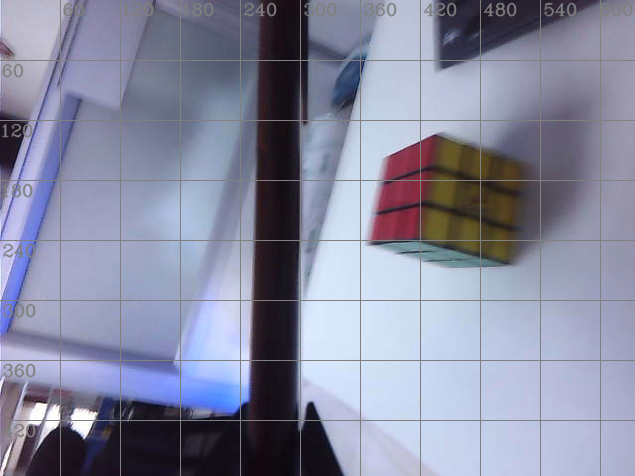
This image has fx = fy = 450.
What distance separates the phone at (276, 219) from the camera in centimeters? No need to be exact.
around 8 centimetres

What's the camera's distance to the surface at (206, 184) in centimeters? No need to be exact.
around 73 centimetres

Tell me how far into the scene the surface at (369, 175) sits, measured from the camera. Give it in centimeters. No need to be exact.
around 46 centimetres

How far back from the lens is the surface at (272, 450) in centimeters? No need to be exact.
around 8 centimetres

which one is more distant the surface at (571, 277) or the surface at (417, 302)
the surface at (417, 302)

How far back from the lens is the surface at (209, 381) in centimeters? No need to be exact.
around 72 centimetres

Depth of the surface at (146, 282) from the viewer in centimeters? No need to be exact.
around 70 centimetres

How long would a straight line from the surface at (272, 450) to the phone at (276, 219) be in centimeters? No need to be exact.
around 4 centimetres

